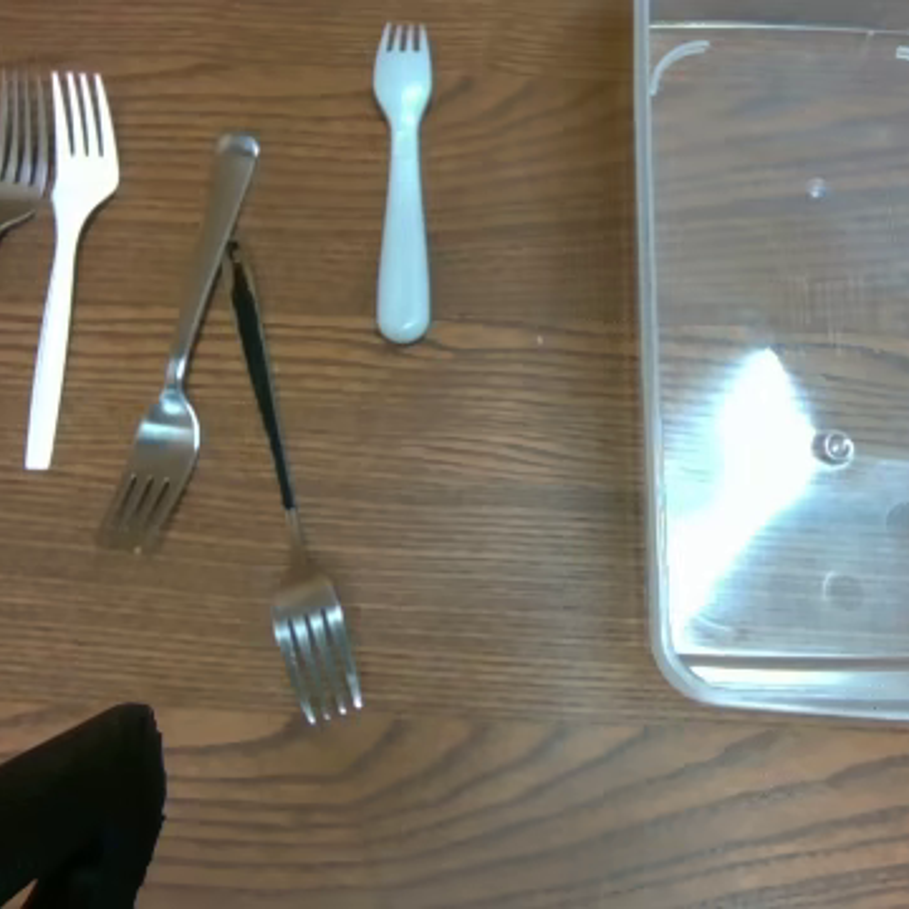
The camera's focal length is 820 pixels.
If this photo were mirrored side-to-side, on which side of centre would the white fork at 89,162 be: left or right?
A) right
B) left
A
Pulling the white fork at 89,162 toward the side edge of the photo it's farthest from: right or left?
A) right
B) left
A
